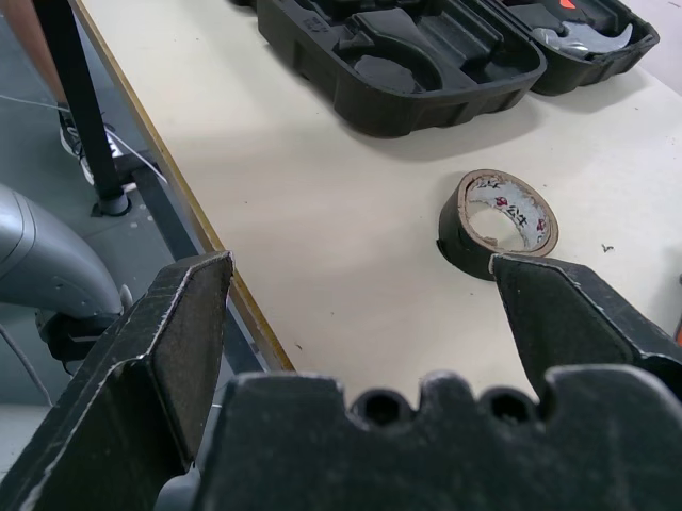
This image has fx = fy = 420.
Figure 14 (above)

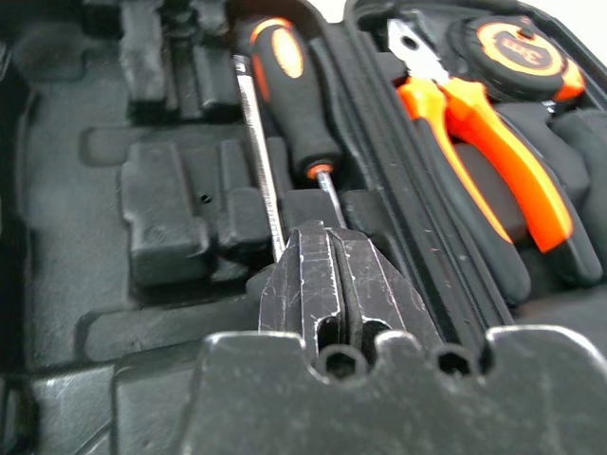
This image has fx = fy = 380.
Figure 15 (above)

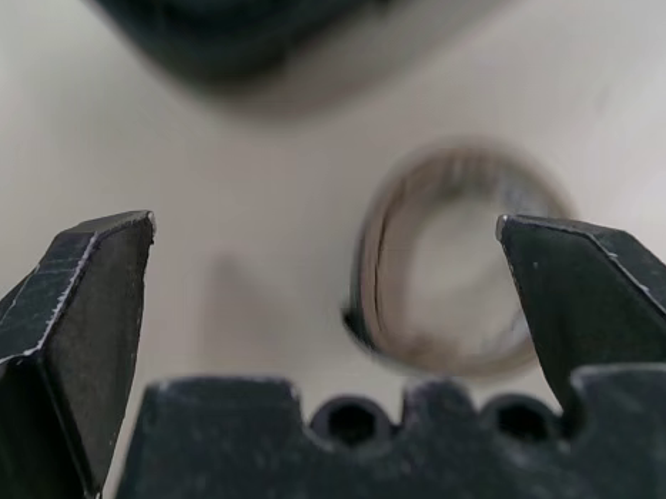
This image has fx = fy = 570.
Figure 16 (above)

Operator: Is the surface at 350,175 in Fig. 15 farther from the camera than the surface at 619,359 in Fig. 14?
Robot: Yes.
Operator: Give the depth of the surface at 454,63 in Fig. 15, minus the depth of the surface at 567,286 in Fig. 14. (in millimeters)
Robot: 111 millimetres.
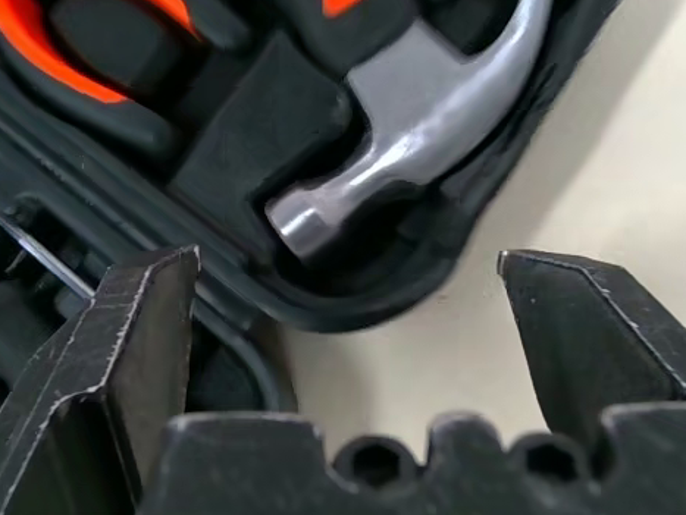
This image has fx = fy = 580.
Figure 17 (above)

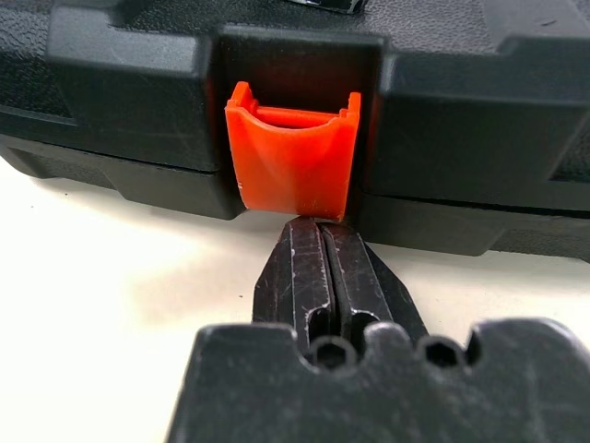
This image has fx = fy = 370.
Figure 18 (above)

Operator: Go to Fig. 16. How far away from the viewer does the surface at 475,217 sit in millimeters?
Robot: About 128 millimetres.
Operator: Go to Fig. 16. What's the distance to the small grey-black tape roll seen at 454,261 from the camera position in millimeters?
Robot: About 126 millimetres.
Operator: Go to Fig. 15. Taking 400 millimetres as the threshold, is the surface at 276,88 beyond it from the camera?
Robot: No.
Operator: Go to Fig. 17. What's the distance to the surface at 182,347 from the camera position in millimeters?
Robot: About 95 millimetres.
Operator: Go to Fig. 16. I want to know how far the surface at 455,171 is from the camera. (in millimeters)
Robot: About 130 millimetres.
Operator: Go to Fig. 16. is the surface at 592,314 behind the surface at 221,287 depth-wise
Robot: No.
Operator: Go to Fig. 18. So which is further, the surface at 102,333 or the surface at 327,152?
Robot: The surface at 102,333.
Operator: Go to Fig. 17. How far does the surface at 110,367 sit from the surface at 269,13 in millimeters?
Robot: About 130 millimetres.
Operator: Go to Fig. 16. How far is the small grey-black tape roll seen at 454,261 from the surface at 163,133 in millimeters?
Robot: About 76 millimetres.
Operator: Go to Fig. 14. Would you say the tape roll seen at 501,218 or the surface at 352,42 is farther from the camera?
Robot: The surface at 352,42.
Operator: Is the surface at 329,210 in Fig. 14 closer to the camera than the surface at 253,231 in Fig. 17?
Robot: No.
